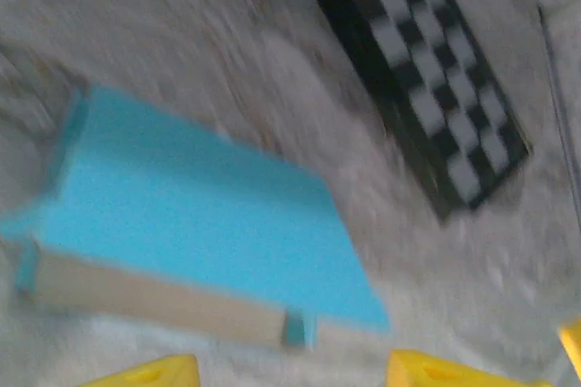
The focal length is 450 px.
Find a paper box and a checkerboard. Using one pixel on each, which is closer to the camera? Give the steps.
Paper box: at (198, 217), depth ≈ 25.1 cm
Checkerboard: at (416, 54), depth ≈ 46.7 cm
Comparison: 25.1 < 46.7
Closer to the camera: paper box
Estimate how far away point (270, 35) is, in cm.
42.0
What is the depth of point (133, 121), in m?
0.28
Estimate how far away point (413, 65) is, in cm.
46.1
